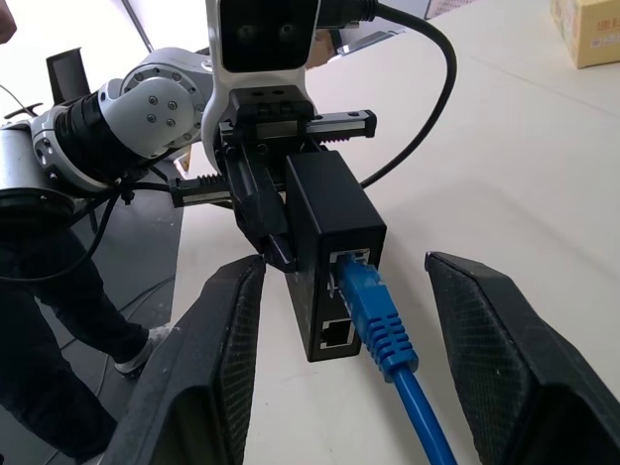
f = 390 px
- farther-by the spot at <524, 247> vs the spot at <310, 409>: 35 mm
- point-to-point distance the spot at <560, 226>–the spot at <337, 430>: 188 mm
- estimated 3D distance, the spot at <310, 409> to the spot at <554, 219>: 197 mm
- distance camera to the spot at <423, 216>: 292 mm
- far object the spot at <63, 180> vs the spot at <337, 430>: The spot at <63, 180>
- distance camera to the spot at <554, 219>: 256 mm
